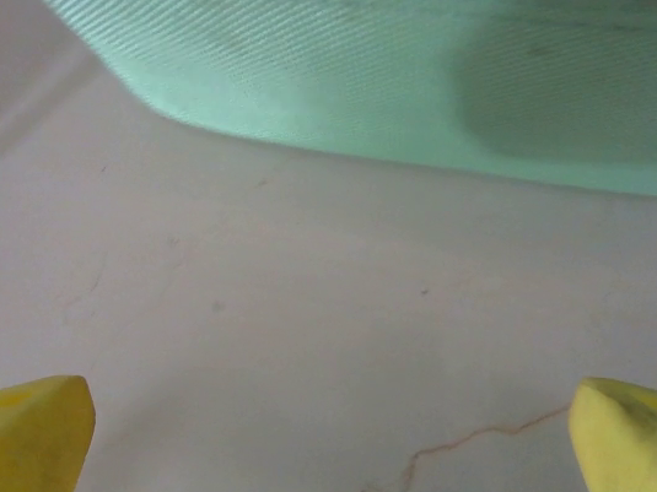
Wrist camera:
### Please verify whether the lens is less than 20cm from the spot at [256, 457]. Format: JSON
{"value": true}

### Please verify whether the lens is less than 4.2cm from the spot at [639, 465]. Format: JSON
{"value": false}

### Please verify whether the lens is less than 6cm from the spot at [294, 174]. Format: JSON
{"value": false}

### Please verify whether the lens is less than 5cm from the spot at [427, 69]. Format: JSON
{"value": false}

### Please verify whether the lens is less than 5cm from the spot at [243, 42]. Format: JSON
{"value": false}

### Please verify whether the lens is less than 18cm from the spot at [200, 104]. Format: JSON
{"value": true}

